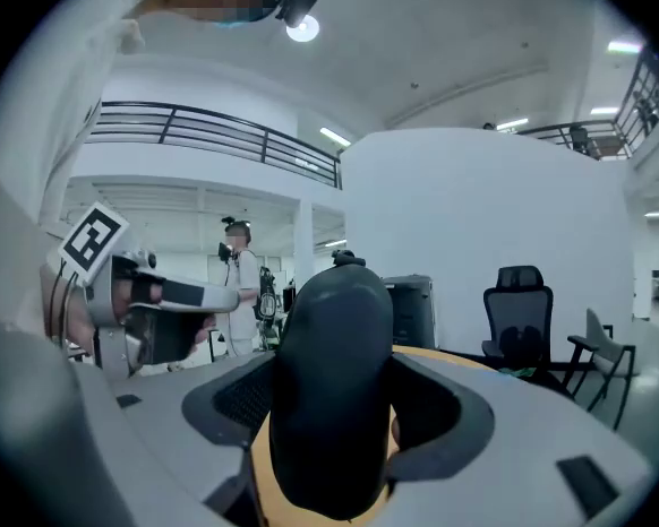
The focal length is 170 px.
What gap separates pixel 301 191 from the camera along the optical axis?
245.4cm

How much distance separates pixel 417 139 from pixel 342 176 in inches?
56.74

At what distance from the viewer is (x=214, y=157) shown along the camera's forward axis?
1761 mm

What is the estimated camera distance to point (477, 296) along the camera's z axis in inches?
56.29

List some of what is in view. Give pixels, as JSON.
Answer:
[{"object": "case", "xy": [333, 387]}]

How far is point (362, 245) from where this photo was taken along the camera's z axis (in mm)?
2612

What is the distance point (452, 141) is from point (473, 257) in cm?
144.6

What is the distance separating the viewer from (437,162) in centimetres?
172.8

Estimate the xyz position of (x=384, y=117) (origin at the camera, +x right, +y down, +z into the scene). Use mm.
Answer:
(1610, -4481, 4144)

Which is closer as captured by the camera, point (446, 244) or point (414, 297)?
point (414, 297)

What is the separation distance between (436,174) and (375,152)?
112.8cm

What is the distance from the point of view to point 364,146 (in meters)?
2.591

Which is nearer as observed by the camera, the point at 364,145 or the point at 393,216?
the point at 393,216

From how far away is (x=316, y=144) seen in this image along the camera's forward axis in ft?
14.693

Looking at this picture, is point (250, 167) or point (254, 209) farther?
point (254, 209)

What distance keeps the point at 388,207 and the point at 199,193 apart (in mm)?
2792

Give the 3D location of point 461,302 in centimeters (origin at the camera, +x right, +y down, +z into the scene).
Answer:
(143.7, 42.3, 154.8)

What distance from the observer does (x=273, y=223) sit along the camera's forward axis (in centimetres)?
361.6
